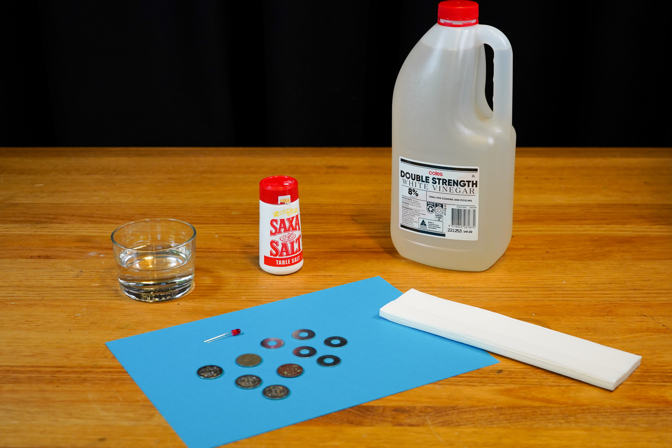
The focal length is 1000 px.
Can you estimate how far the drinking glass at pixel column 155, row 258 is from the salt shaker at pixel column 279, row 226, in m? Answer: 0.130 m.
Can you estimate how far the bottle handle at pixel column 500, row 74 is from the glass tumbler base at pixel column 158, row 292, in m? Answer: 0.402 m.
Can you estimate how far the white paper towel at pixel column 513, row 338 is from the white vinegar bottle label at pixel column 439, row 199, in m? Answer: 0.180 m.
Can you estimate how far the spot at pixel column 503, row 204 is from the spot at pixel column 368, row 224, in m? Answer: 0.195 m.
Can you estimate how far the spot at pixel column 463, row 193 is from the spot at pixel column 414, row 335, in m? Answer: 0.166 m.
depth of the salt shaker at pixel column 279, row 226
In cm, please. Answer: 102.9 cm.
